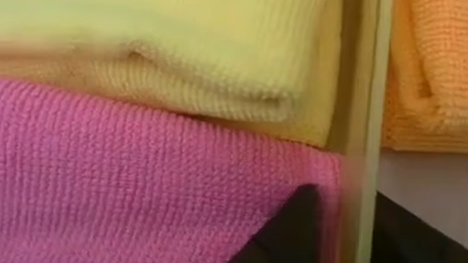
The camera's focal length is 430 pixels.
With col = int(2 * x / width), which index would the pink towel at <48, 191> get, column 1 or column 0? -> Column 0
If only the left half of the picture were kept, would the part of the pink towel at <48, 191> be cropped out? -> No
